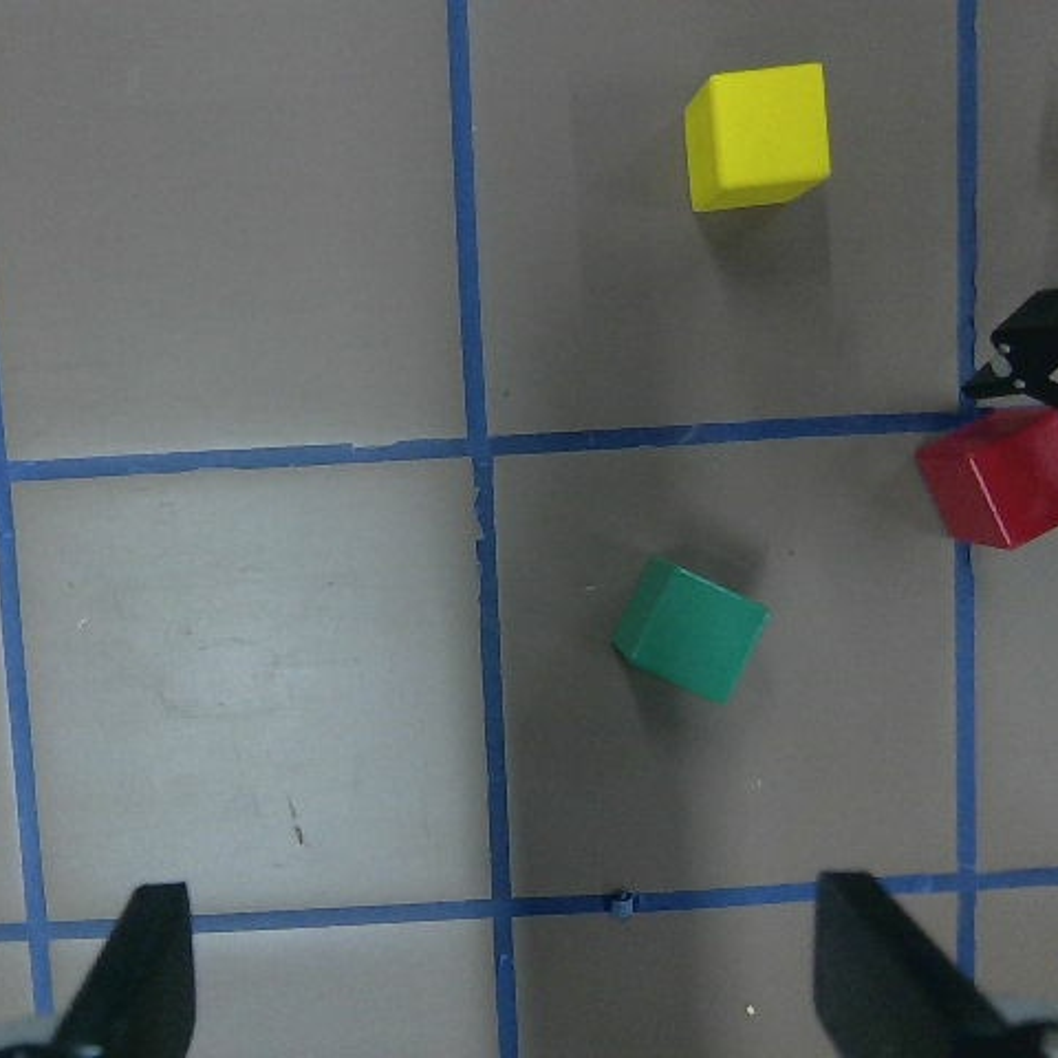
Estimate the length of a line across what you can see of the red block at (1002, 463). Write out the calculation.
Actual size ≈ 6.1 cm
Endpoints: (982, 420), (1037, 536)
Size in pixels = √((1037 - 982)² + (536 - 420)²) = 128 px
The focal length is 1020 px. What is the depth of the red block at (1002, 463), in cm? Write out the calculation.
Depth = focal length × actual size / size in pixels = 1020 × 6.1 / 128 = 48.6 cm
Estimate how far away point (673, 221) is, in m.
0.493
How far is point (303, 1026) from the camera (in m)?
0.532
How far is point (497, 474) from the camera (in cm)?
50.5
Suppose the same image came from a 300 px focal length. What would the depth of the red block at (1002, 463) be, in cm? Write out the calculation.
Depth = focal length × actual size / size in pixels = 300 × 6.1 / 128 = 14.3 cm
